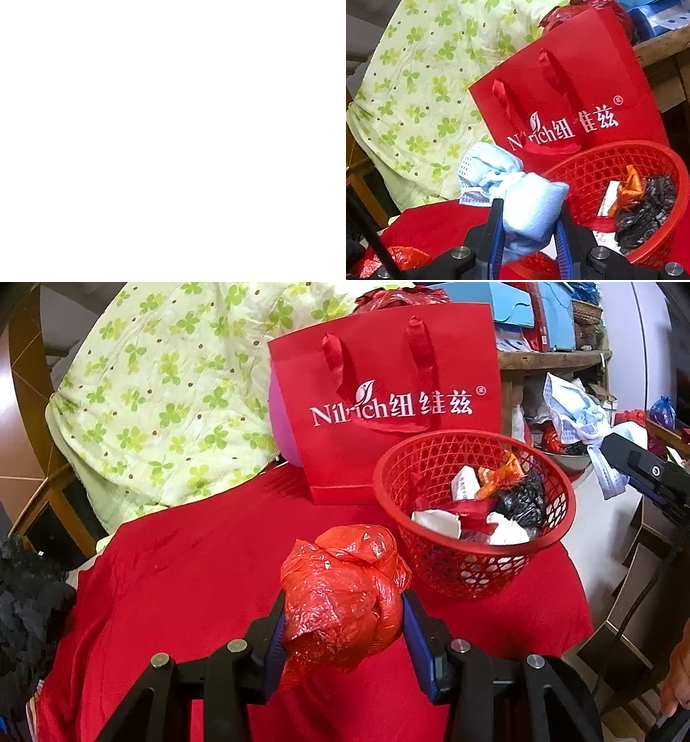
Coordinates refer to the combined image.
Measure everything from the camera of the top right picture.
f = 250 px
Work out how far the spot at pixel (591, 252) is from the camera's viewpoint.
Approx. 7.3 centimeters.

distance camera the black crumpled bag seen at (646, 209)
Approx. 23.4 centimeters.

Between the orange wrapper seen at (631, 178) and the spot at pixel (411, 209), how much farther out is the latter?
Approx. 67.8 centimeters.

